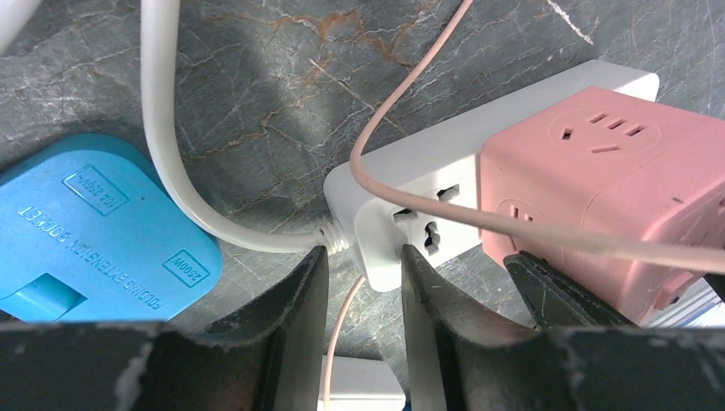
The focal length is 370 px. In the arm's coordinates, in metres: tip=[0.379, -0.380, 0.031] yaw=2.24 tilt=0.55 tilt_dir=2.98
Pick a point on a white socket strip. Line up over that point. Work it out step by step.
White socket strip: pixel (383, 235)
Going straight down, the gripper lands at: (363, 252)
Offset right in the picture ≈ 0.004 m
Offset up in the picture ≈ 0.012 m
Picture right, in the arm's axes = (cos(yaw), sin(yaw)) = (cos(2.24), sin(2.24)) = (-0.620, 0.784)
Picture up, in the arm's axes = (-sin(yaw), cos(yaw)) = (-0.784, -0.620)
Move = offset right × picture right + offset up × picture up = 0.004 × (-0.620, 0.784) + 0.012 × (-0.784, -0.620) = (-0.012, -0.004) m
Target = tip + move = (0.379, -0.380) + (-0.012, -0.004) = (0.367, -0.384) m
Length of the move = √((-0.012)² + (-0.004)²) = 0.013 m
Lined up before moving (within 0.02 m)? 0.013 < 0.02, so yes
